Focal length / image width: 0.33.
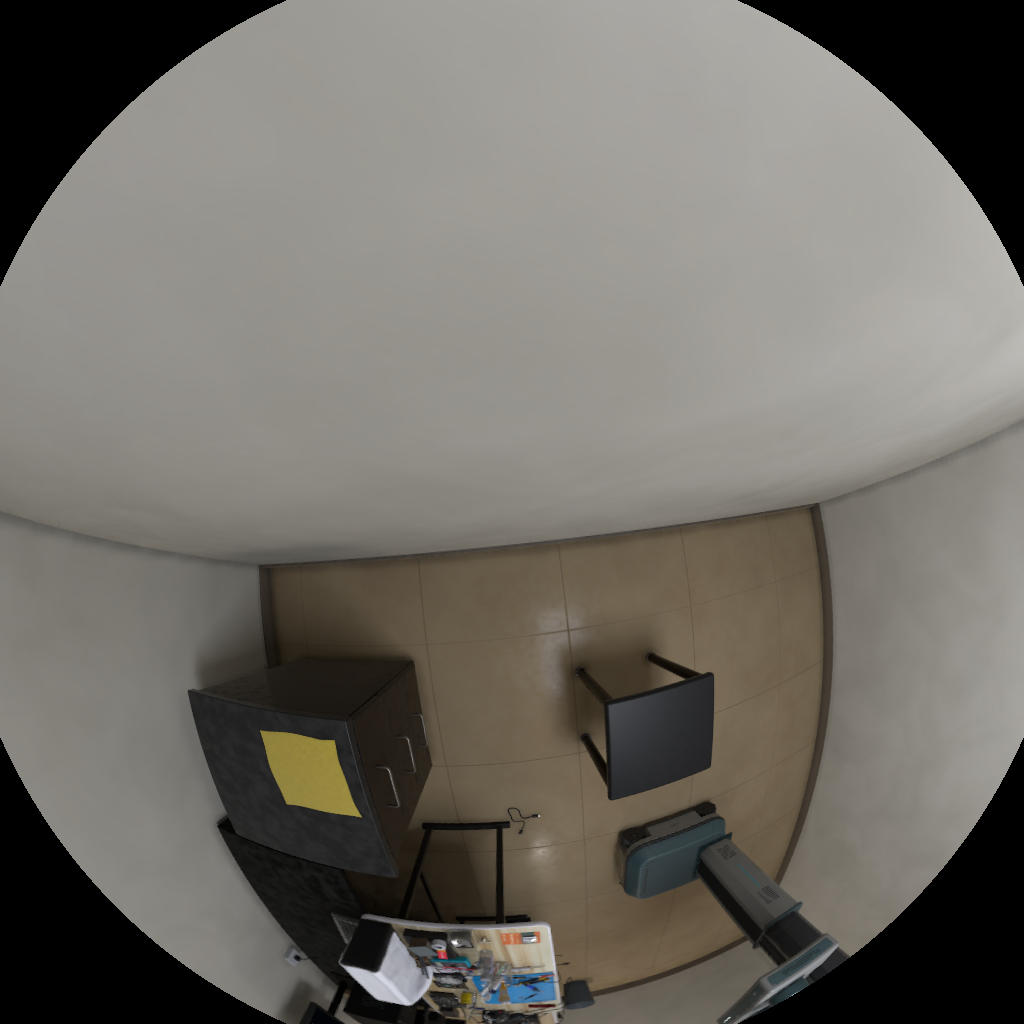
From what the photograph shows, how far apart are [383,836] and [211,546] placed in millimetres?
947

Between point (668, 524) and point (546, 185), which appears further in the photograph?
point (668, 524)

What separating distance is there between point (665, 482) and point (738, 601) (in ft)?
4.148

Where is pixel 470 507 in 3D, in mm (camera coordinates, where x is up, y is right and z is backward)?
(8, -77, -622)

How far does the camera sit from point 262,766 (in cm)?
54.2

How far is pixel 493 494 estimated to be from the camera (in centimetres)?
54.9

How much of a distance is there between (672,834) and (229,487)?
81.30 inches

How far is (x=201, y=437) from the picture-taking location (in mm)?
212

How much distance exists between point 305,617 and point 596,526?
52.42 inches

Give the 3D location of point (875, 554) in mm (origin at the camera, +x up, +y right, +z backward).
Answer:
(-221, 1893, -1005)

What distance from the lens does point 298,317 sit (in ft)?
0.440

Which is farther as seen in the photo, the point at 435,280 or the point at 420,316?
the point at 420,316

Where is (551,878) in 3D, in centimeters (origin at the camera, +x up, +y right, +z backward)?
(-198.7, 21.4, -103.4)

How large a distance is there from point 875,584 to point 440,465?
212.8 cm

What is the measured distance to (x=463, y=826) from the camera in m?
1.095

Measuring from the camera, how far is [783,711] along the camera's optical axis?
1.252m

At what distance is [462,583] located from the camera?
137.3 cm

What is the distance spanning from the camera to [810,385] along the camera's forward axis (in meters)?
0.234

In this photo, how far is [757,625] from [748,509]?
0.671 m

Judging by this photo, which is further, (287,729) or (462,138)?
(287,729)

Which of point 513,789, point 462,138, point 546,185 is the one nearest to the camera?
point 462,138

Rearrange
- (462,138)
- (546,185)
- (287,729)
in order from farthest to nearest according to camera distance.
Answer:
(287,729), (546,185), (462,138)

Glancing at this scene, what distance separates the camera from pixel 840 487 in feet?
3.147
